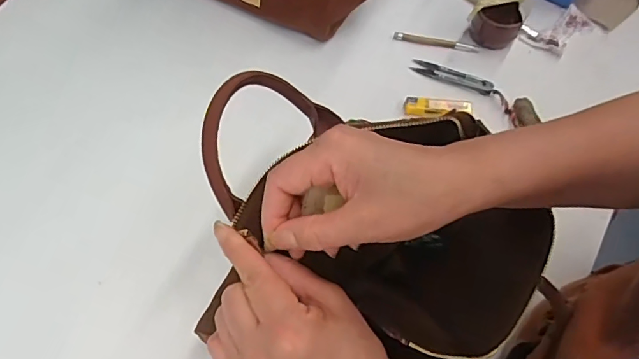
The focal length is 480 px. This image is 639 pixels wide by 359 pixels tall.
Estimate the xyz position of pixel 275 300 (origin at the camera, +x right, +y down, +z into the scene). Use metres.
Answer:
(-0.024, 0.065, 0.260)

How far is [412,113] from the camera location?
1.901ft

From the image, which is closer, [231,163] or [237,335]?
[237,335]

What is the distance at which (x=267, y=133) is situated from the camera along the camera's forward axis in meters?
0.52

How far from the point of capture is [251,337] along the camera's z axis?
0.26 meters

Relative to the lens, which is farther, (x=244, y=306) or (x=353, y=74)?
(x=353, y=74)

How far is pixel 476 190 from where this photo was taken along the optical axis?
0.27m

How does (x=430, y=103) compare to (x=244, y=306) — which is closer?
(x=244, y=306)

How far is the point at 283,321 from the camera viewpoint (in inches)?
9.93

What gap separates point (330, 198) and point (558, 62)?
0.50 m

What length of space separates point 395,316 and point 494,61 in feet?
1.45

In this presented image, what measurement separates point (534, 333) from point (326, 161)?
0.26m

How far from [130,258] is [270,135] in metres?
0.20

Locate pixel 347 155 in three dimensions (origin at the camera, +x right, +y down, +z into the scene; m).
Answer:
(0.014, -0.013, 0.258)

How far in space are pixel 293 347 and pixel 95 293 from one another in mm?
314

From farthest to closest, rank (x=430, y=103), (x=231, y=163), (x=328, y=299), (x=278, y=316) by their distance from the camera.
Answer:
(x=430, y=103) > (x=231, y=163) > (x=328, y=299) > (x=278, y=316)

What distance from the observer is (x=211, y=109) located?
0.33 metres

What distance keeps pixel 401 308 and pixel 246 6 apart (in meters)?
0.47

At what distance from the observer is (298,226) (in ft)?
0.90

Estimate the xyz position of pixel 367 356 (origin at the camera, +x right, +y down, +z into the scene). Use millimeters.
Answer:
(26, 97, 267)

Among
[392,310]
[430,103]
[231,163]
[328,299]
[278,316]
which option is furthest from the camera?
[430,103]

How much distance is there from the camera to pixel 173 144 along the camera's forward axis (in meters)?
0.57

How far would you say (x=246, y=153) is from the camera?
1.707 feet
